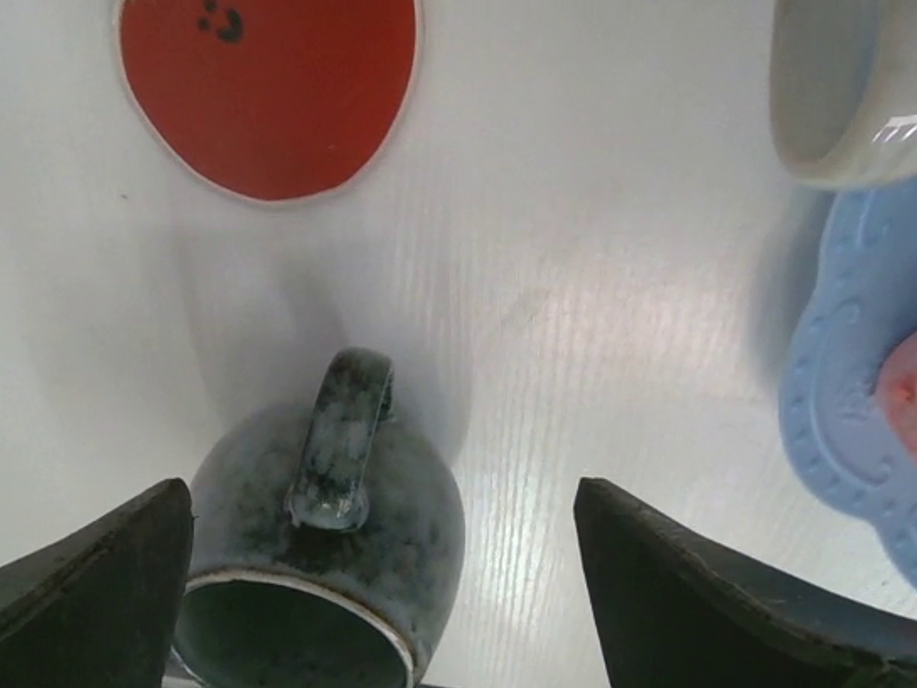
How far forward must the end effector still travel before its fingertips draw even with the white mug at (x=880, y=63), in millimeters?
Only counting the approach direction, the white mug at (x=880, y=63) is forward of the fingertip plane by 23 mm.

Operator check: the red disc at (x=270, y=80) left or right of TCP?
The side of the gripper that the red disc at (x=270, y=80) is on is the left.

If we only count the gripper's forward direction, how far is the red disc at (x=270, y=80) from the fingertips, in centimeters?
The red disc at (x=270, y=80) lies ahead of the gripper tips, along the gripper axis, by 11.1 cm.

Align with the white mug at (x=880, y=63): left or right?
Aligning the TCP with the white mug at (x=880, y=63) requires a shift to the right.

